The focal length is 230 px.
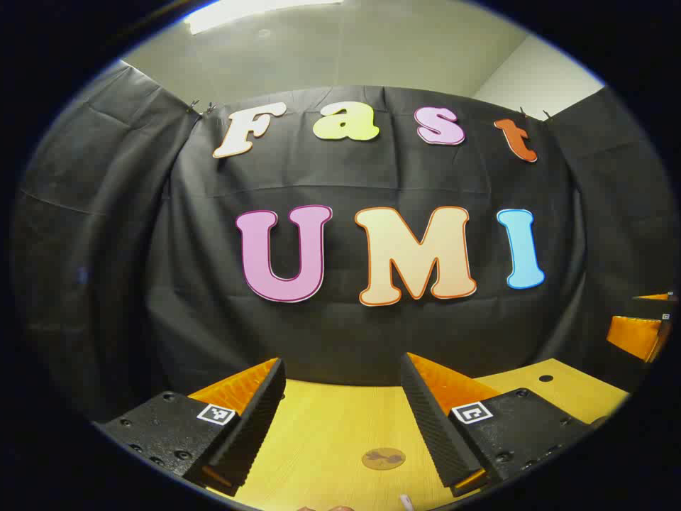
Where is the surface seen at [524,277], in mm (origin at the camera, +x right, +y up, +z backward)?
(588, -77, -548)

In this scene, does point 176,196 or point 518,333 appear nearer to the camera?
point 518,333

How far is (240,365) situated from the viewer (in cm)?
60.3

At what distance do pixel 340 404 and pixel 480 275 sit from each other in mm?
574

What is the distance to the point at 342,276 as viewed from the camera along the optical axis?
0.60 m

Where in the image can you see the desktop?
(316, 440)

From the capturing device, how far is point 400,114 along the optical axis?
2.284ft

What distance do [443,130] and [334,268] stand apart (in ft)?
2.28

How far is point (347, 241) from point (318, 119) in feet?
1.85

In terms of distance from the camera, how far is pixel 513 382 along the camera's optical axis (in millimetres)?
437

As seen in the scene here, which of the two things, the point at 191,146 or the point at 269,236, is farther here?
the point at 191,146

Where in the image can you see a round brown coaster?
[383, 458]

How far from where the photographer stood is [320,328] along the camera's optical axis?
593 mm

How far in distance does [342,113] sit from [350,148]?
0.22m

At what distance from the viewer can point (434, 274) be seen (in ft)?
1.93

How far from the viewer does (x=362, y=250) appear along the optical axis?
1.981 feet

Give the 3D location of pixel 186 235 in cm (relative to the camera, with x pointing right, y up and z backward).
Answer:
(-52.1, 7.8, -64.2)

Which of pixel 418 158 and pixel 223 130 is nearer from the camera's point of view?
pixel 418 158

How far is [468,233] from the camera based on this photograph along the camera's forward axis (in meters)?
0.59
